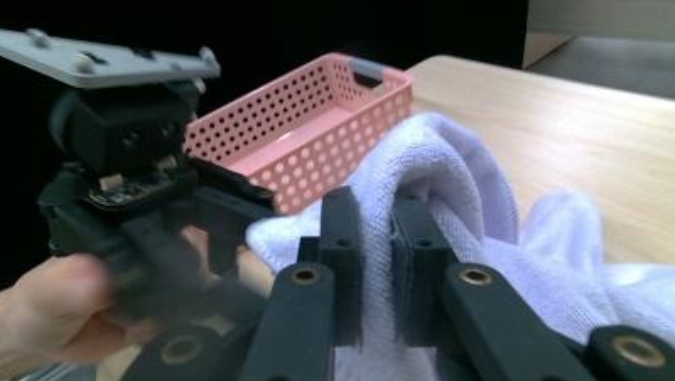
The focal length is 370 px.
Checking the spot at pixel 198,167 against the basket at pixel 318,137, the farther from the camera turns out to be the basket at pixel 318,137.
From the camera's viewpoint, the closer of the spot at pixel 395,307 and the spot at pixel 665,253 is the spot at pixel 395,307.
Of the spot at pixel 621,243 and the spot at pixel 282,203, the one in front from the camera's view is the spot at pixel 621,243.
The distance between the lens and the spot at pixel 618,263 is 242 millimetres.
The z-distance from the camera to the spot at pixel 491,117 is 443 millimetres.
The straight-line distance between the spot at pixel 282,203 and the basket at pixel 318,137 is 79 millimetres.
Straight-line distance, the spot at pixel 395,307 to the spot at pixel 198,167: 142 millimetres.
